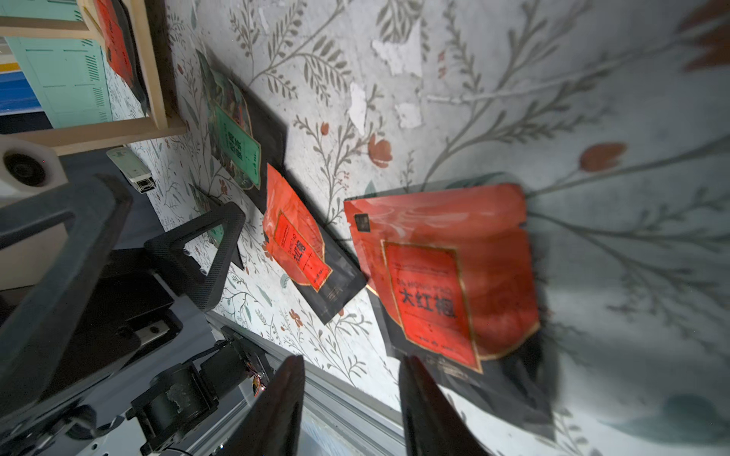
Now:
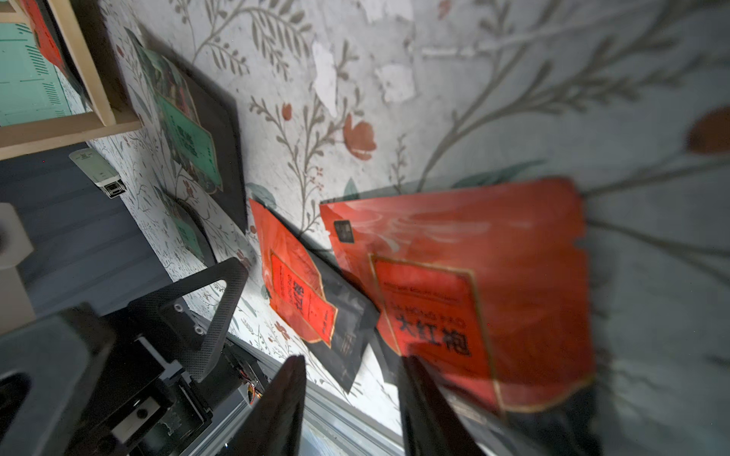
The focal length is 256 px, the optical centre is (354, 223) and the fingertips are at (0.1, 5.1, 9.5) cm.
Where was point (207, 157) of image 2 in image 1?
[252, 161]
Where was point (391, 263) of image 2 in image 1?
[398, 246]
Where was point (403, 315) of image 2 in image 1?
[405, 289]
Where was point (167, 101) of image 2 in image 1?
[224, 112]
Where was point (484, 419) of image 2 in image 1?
[466, 375]
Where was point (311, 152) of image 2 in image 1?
[341, 160]
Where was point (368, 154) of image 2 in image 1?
[386, 163]
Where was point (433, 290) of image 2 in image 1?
[428, 265]
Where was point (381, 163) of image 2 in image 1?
[395, 170]
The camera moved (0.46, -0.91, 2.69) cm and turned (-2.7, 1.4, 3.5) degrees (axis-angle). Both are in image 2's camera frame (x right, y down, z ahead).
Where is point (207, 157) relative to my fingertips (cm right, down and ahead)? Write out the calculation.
Match in image 1: (252, 161)
Lens distortion: small
Corrected for the turn = (252, 161) rotated by (2.7, -1.4, -3.5) degrees = (239, 154)
Shift in x = 239 - 207 = 32 px
Pixels from centre = 239 - 354 = -115 px
Depth = (focal length * move right - pixels from centre * move ahead) / shift = (256 * 0.46 - (-115) * 2.69) / 32 = (117.76 - (-309.35)) / 32 = 427.11 / 32 = 13.3 cm
Right of the camera ≈ -7.6 cm
Down from the camera ≈ -3.2 cm
Offset = (right, down, depth) - fingertips = (-7.6, -3.2, 13.3) - (0.1, 5.1, 9.5) = (-7.7, -8.3, 3.8) cm
Between the fingers? no
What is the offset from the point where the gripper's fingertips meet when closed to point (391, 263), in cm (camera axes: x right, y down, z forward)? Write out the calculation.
Match in image 1: (398, 246)
Lens distortion: small
Corrected for the turn = (398, 246) rotated by (2.7, -1.4, -3.5) degrees = (392, 231)
Shift in y = 231 - 263 = -32 px
Pixels from centre = 231 - 223 = 8 px
Depth = (focal length * move down - pixels from centre * move ahead) / shift = (256 * (-0.91) - 8 * 2.69) / (-32) = (-232.96 - 21.52) / (-32) = -254.48 / (-32) = 8.0 cm
Right of the camera = (x - centre x) * depth / focal length = (391 - 354) * 8.0 / 256 = 1.2 cm
Down from the camera = (y - centre y) * depth / focal length = (263 - 223) * 8.0 / 256 = 1.2 cm
Offset = (right, down, depth) - fingertips = (1.2, 1.2, 8.0) - (0.1, 5.1, 9.5) = (1.1, -3.9, -1.5) cm
Between the fingers? no
